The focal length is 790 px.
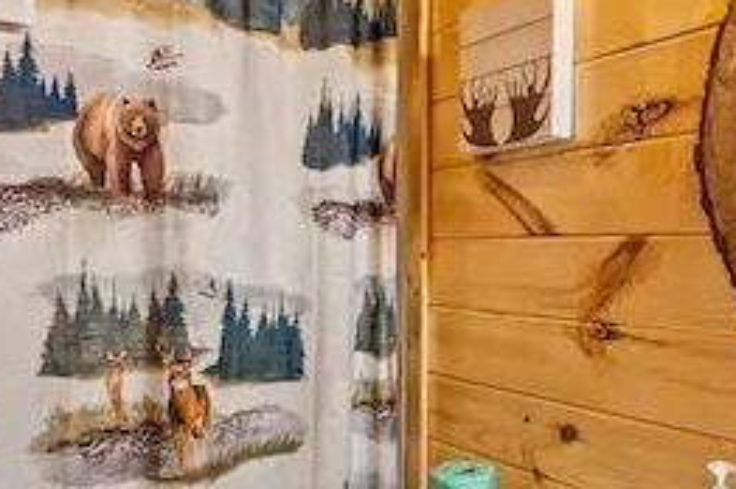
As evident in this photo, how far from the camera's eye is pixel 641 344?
1073 mm

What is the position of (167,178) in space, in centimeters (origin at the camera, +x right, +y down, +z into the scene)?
(-31, -11, 135)

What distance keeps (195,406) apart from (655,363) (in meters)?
0.77

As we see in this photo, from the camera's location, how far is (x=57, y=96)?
4.20ft

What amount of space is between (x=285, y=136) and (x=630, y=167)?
64 cm

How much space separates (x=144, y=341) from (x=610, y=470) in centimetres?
76

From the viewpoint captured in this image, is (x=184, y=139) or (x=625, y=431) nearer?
(x=625, y=431)

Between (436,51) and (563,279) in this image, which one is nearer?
(563,279)

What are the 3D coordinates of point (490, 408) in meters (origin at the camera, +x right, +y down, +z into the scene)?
(0.23, 0.29, 1.40)

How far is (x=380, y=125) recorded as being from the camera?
1.55 metres

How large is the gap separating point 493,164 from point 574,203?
0.23 meters

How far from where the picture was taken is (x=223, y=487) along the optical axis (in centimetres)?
143

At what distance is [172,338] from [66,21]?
0.52 metres

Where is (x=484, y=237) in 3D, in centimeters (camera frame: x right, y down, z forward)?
(22, -1, 142)

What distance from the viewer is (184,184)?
1368 mm

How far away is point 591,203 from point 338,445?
27.1 inches

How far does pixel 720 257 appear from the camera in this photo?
94 cm

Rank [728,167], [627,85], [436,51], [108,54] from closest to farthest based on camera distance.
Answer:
1. [728,167]
2. [627,85]
3. [108,54]
4. [436,51]

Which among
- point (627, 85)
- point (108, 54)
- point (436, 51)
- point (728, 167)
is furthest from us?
point (436, 51)

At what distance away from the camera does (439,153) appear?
156 cm

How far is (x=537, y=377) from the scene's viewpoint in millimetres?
1280

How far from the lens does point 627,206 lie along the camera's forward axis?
1096 mm

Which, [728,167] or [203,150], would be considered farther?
[203,150]
